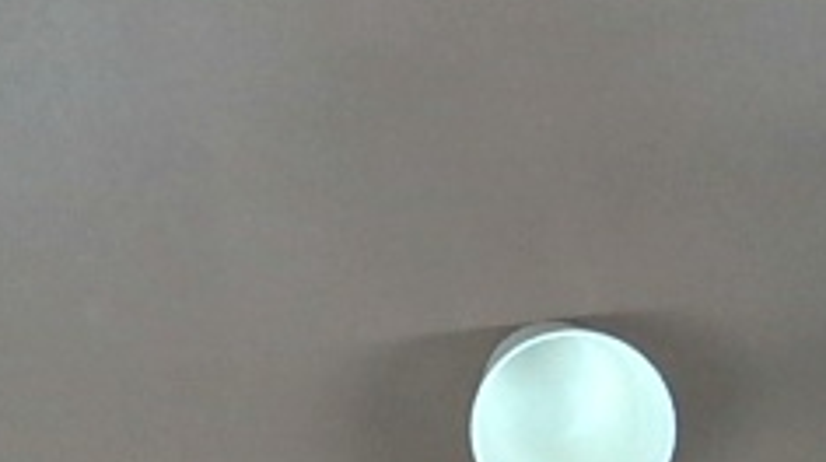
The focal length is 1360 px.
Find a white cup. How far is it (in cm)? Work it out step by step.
Location: (572, 421)
Endpoints: (478, 397), (671, 461)
Size in pixels = √((671 − 478)² + (461 − 397)²) = 203 px
Physical size ≈ 8.5 cm
Distance = focal length × physical size / size in pixels = 1360 × 8.5 / 203 = 56.9 cm
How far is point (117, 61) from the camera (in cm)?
57.7
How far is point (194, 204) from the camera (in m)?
0.585
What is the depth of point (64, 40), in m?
0.576
